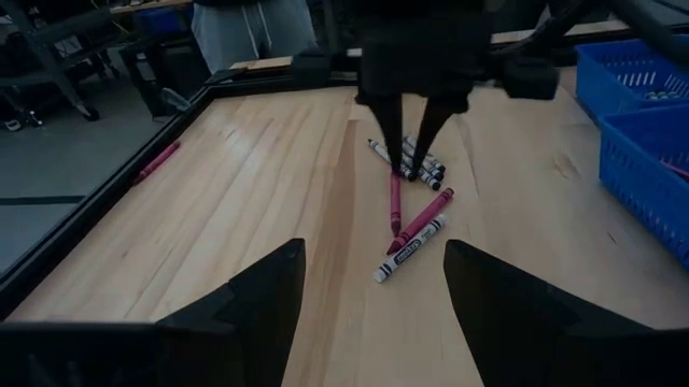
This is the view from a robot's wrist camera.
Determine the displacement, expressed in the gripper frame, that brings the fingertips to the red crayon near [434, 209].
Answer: 6.4 cm to the right / 5.7 cm down / 18.3 cm forward
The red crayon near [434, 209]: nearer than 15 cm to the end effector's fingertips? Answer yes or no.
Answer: No
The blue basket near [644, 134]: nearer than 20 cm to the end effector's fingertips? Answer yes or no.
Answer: No
